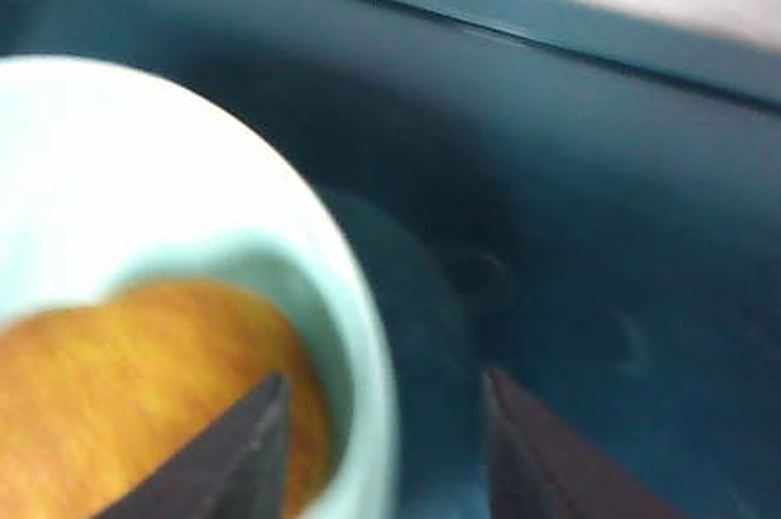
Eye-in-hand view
| the golden-brown fruit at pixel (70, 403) separation from fingertips (inches) | 2.0 |
| the bowl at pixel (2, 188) forward separation from the fingertips along the gripper's pointing direction (inches) | 1.6 |
| side shift to align with the bowl (inches) | left 2.9 |
| Hand cam up/down from the tool axis for the bowl | up |
